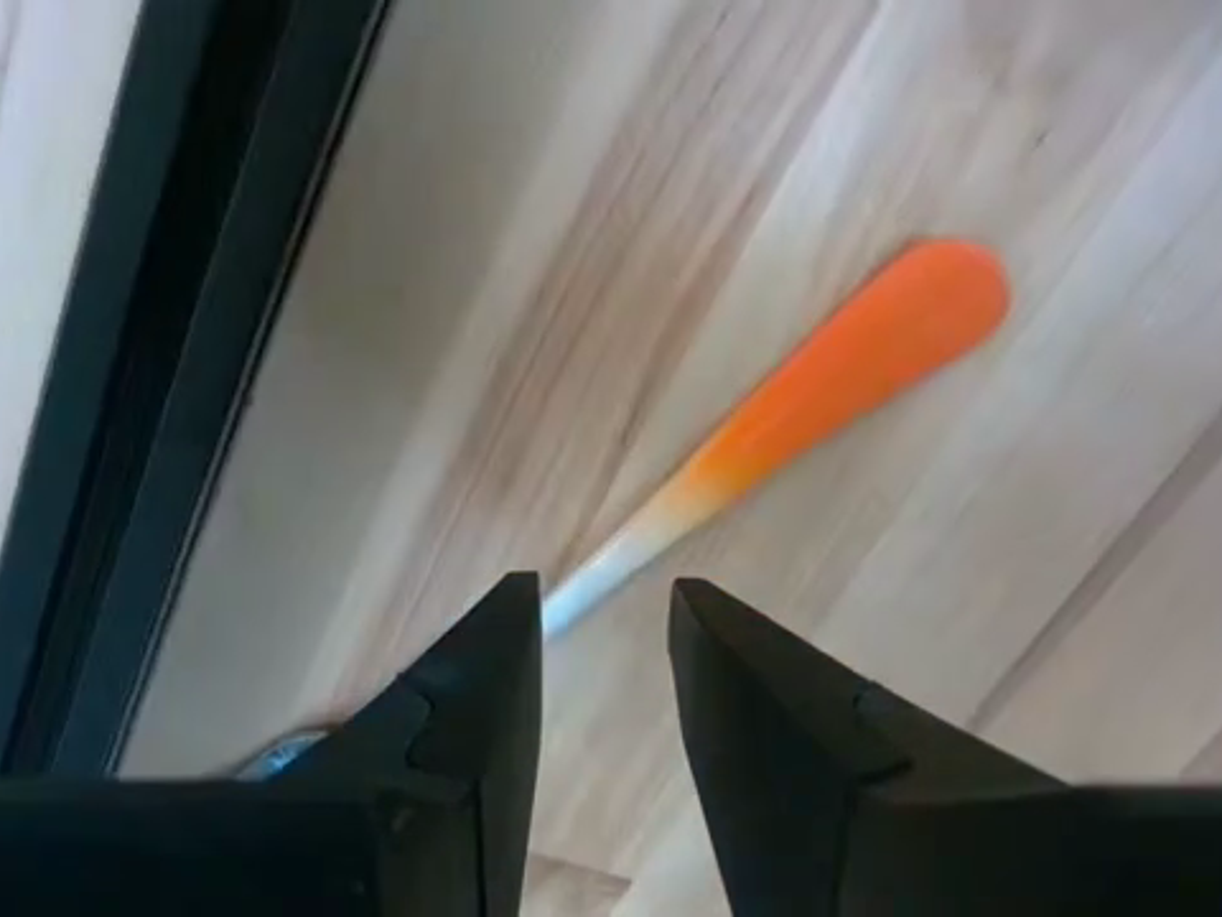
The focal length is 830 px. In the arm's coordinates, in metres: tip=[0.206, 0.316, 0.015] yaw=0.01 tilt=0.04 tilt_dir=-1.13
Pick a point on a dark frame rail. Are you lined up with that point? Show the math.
Dark frame rail: at (197, 332)
Spot straight below the gripper: (598, 546)
Offset right in the image ≈ -0.048 m
Offset up in the image ≈ 0.038 m
Image right, in the arm's axes = (cos(yaw), sin(yaw)) = (cos(0.01), sin(0.01)) = (1.000, 0.010)
Image up, in the arm's axes = (-sin(yaw), cos(yaw)) = (-0.010, 1.000)
Move = offset right × image right + offset up × image up = -0.048 × (1.000, 0.010) + 0.038 × (-0.010, 1.000) = (-0.048, 0.038) m
Target = tip + move = (0.206, 0.316) + (-0.048, 0.038) = (0.158, 0.354) m
Length of the move = √((-0.048)² + 0.038²) = 0.061 m
Lined up (within 0.02 m)? 0.061 ≥ 0.02, so no
